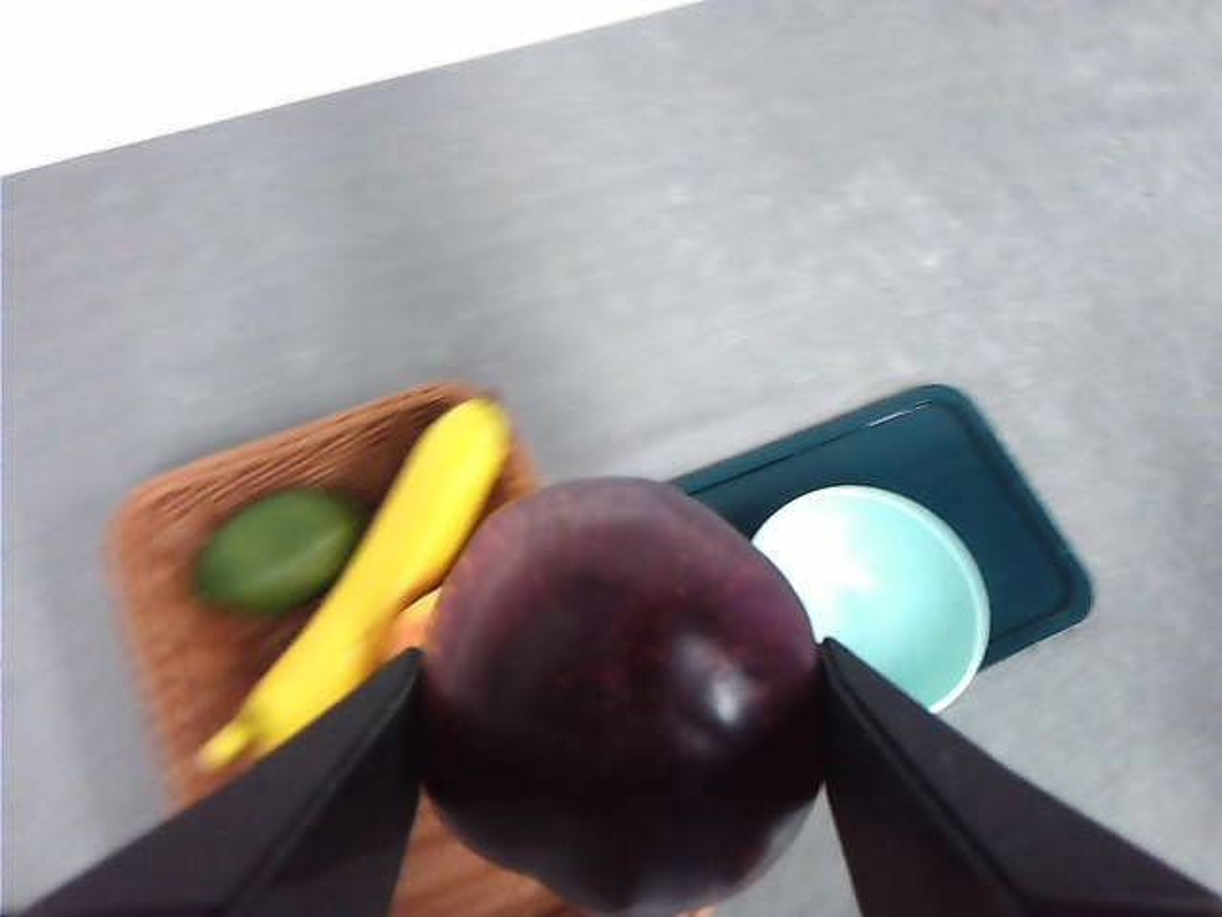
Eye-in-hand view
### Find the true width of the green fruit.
That'd be about 57 mm.

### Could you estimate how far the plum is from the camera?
About 94 mm.

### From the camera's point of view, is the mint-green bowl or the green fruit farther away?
Looks like the mint-green bowl.

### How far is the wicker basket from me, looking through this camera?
Depth: 415 mm.

